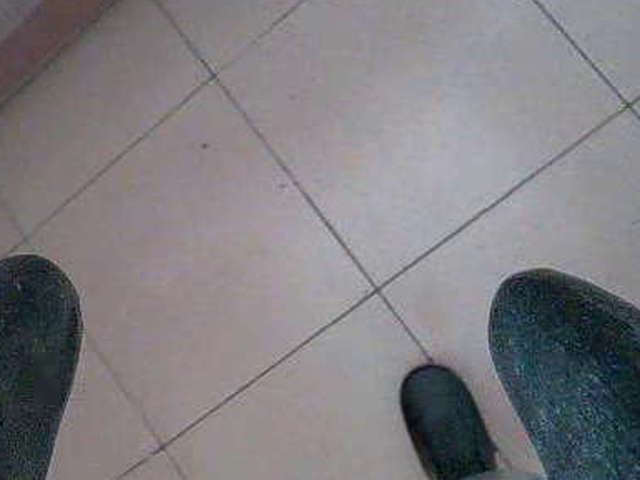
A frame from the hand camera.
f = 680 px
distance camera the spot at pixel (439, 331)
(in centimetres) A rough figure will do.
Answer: 70 cm
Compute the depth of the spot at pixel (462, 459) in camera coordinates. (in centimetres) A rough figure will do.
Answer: 63 cm
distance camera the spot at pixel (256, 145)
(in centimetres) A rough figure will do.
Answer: 74 cm
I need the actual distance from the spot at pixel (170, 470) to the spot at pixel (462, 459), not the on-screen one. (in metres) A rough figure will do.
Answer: 0.32 m
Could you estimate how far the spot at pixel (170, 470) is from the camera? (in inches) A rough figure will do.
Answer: 29 in
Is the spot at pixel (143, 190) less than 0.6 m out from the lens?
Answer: no
